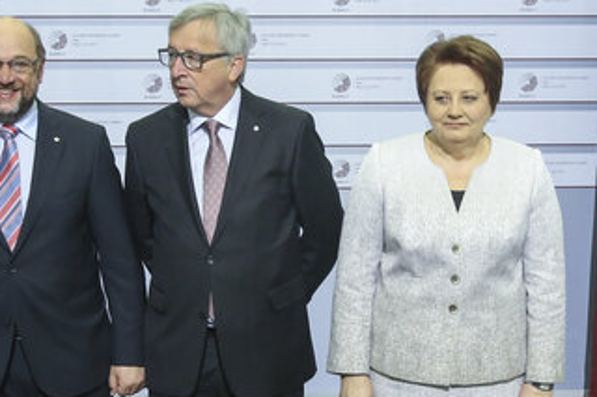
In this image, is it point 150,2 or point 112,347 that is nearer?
point 112,347

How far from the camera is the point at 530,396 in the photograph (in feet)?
10.2

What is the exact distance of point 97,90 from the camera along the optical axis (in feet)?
16.5

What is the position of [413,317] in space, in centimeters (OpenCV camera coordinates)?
(25, 26, 305)

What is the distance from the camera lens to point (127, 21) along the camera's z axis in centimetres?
501

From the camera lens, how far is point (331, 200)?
3.21 meters

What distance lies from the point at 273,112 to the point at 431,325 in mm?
590

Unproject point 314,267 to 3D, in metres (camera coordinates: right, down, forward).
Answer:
(0.04, 0.16, 3.21)

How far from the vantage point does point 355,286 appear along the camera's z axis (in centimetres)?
309

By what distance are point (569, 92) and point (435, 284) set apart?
2369 millimetres

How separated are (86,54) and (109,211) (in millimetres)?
2000

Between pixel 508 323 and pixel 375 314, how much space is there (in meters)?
0.29

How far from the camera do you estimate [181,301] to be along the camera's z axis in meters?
3.06

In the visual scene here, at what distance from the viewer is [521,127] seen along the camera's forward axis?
522 centimetres

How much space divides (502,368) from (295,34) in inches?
90.1

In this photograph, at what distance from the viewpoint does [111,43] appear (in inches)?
197

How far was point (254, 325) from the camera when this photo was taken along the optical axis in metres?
3.06

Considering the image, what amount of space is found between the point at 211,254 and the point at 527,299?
2.30ft

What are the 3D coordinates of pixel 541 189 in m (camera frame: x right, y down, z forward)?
(0.52, -0.02, 3.07)

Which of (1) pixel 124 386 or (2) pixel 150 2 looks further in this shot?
(2) pixel 150 2
